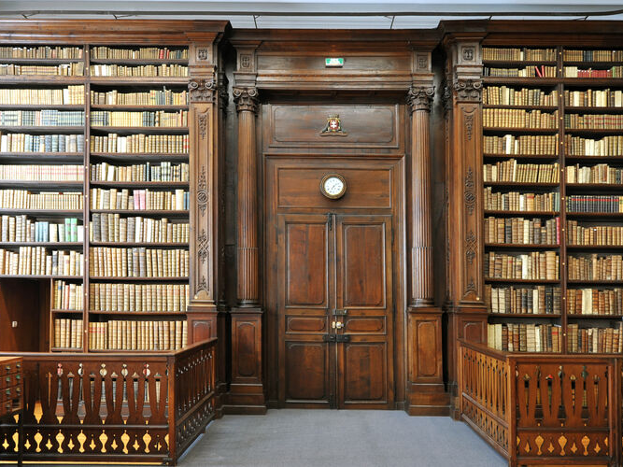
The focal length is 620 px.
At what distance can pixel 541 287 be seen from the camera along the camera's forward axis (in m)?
6.37

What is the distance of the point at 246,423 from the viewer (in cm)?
587

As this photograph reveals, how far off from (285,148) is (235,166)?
1.89 feet

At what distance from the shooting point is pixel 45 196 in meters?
6.40

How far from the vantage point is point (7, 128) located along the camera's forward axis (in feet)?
21.1

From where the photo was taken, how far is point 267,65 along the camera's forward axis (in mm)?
6579

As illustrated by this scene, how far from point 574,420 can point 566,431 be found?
97 mm

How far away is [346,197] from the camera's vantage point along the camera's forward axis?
266 inches

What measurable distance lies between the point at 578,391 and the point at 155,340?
4.00 meters

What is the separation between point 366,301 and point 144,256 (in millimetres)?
2397

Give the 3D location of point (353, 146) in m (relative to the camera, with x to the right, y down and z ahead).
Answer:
(0.46, -0.95, 6.74)

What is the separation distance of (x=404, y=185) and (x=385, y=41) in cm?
153

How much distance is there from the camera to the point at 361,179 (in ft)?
22.2

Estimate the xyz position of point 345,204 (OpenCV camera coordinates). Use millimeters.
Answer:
(368, -322, 6753)

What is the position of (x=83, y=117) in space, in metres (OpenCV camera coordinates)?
(-2.37, -1.21, 6.42)

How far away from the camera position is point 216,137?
634 cm

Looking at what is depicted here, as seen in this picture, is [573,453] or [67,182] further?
[67,182]

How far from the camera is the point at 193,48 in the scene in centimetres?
637

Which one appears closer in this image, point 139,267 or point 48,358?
point 48,358

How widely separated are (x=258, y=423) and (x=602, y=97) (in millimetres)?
4839

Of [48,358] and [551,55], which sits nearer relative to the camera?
[48,358]
